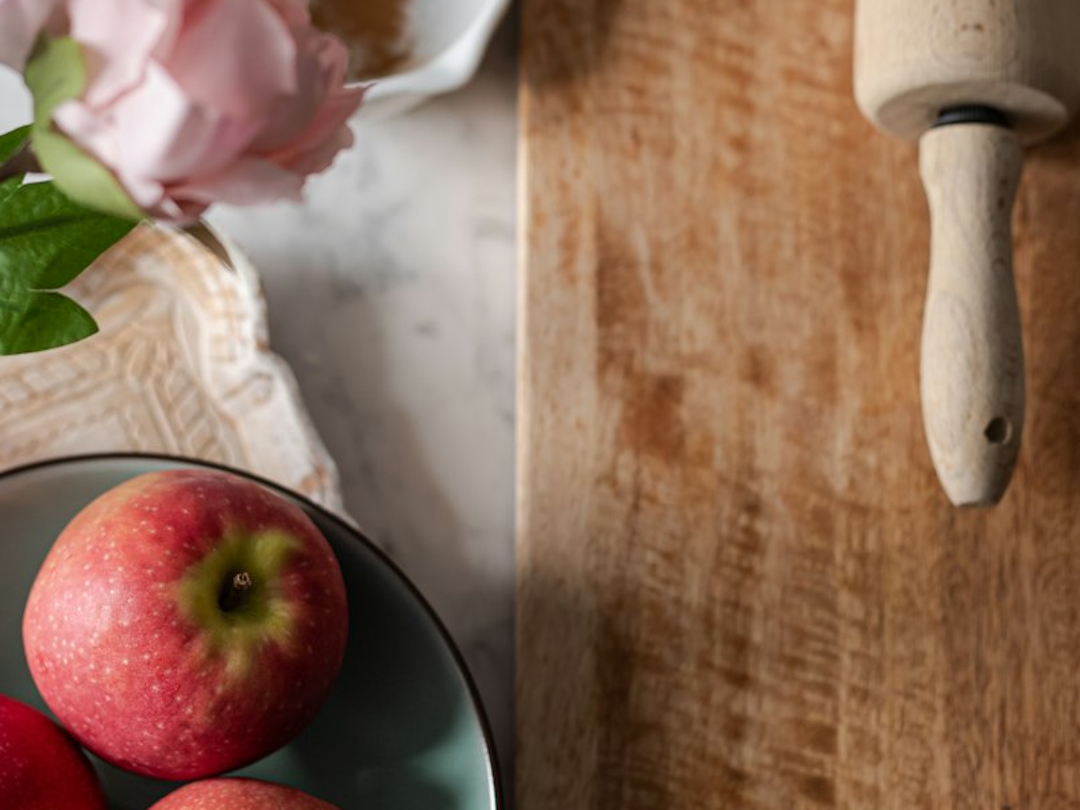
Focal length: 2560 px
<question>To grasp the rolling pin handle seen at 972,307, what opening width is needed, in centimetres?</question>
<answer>About 2.4 cm across.</answer>
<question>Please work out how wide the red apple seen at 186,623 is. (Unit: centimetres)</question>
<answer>I'd put it at 7.4 cm.</answer>
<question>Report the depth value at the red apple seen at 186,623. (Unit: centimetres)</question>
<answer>61.6 cm from the camera.</answer>
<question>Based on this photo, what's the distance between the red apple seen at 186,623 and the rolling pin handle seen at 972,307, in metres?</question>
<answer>0.233 m or so.</answer>
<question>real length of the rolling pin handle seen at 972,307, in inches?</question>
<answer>Best guess, 4.2 in.</answer>
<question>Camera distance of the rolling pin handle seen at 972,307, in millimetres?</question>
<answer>It's roughly 701 mm from the lens.</answer>
